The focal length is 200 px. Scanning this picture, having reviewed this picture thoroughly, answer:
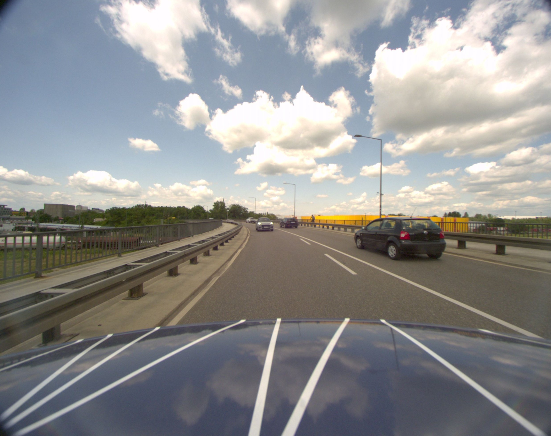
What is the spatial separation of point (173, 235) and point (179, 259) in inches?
273

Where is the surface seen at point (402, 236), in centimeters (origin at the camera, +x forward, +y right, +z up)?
(627, 401, -58)

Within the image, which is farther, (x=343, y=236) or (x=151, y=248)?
(x=343, y=236)

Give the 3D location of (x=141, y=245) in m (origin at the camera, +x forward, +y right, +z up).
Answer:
(8.11, -5.32, -1.11)

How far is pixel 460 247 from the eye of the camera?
5.05 m

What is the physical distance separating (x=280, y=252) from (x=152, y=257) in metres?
5.21

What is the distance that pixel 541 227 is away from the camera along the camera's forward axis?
7.51 metres

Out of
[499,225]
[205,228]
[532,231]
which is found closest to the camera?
[532,231]

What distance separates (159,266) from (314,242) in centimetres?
960

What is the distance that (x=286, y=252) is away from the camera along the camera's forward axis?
31.8 feet

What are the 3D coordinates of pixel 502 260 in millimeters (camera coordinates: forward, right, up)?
(6447, 7414, -1373)

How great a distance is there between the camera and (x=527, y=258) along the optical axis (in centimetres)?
657

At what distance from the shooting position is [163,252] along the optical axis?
875cm

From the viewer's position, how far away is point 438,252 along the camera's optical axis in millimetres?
5182

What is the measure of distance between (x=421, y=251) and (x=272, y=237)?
1202cm

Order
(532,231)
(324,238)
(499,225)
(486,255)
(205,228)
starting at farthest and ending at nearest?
1. (205,228)
2. (324,238)
3. (499,225)
4. (532,231)
5. (486,255)

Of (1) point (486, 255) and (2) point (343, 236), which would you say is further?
(2) point (343, 236)

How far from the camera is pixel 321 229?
22.2 m

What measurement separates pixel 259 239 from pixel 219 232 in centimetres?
636

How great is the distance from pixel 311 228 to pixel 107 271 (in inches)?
852

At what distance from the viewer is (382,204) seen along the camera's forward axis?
18078mm

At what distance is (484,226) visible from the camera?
954cm

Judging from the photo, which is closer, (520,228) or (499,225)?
(520,228)
